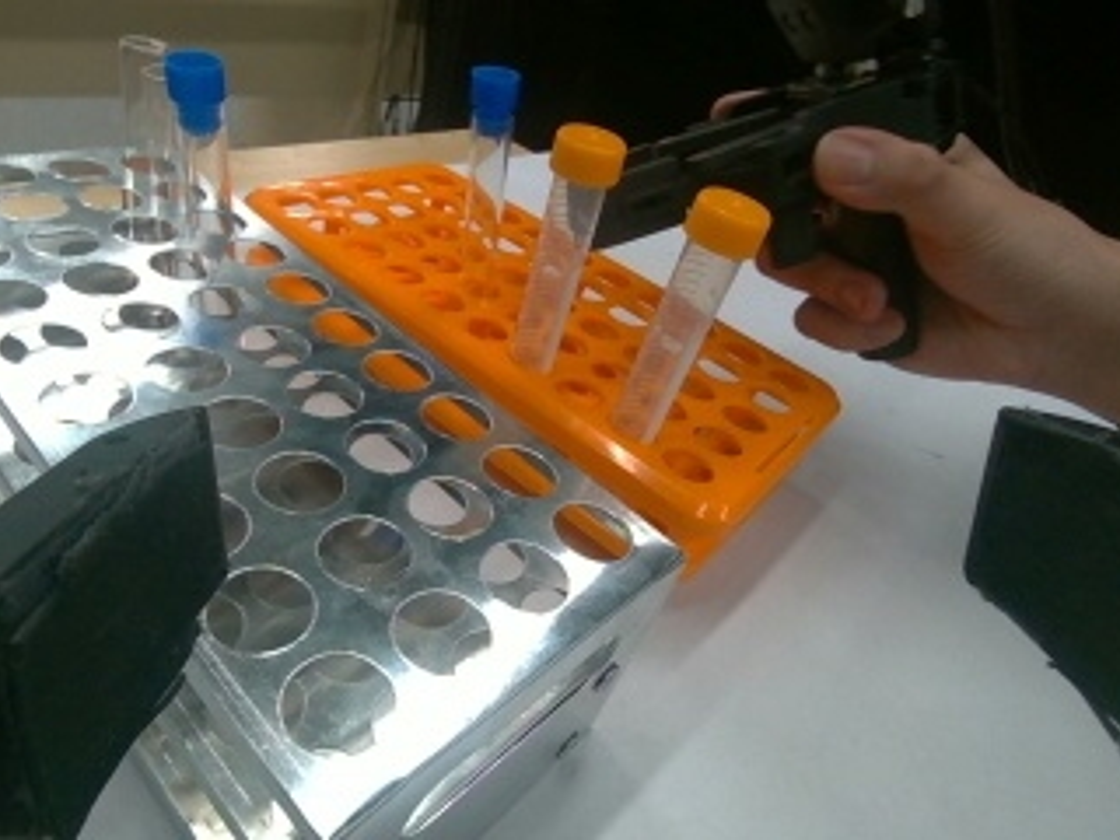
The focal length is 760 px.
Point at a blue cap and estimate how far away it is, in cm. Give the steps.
Position in the image: (190, 64)
Edges: (196, 50), (196, 134)
Size in pixels = 134 − 50 = 84 px
Physical size ≈ 2.3 cm
Depth = focal length × physical size ÷ size in pixels = 760 × 2.3 ÷ 84 = 20.8 cm
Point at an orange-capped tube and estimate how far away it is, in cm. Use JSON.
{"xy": [729, 222], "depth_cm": 19.8}
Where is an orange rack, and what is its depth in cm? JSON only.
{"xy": [372, 218], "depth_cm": 34.2}
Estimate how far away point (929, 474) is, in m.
0.372
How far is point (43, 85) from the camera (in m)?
1.354
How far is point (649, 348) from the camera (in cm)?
23.1
